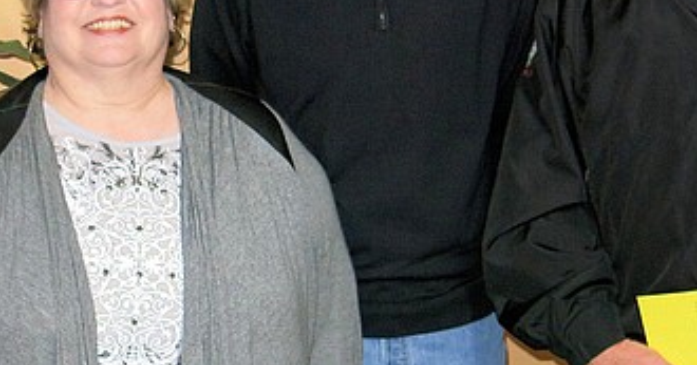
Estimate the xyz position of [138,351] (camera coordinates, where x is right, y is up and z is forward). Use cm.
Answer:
(-26, -21, 170)

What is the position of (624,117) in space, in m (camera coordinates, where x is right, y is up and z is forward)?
(0.39, 0.09, 1.93)

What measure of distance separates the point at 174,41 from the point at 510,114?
579mm

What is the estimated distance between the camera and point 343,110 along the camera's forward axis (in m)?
2.18

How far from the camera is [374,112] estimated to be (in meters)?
2.17

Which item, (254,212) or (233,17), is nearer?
(254,212)

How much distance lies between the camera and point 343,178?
7.22 feet

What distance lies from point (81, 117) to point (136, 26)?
0.47 feet

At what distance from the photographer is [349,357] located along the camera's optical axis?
1.97 m

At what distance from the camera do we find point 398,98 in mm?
2174

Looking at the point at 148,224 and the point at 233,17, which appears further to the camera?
the point at 233,17

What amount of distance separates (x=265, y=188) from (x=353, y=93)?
1.36 feet

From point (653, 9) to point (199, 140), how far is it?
0.66 m

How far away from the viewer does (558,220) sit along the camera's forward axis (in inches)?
78.8

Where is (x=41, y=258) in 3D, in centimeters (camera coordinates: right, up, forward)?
(-38, -10, 167)

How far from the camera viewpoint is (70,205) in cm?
171

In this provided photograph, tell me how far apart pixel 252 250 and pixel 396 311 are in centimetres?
54

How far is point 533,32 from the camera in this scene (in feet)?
7.31

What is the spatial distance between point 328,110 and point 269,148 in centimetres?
36

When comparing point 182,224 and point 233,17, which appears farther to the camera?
point 233,17

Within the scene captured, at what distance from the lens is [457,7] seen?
2.20 m
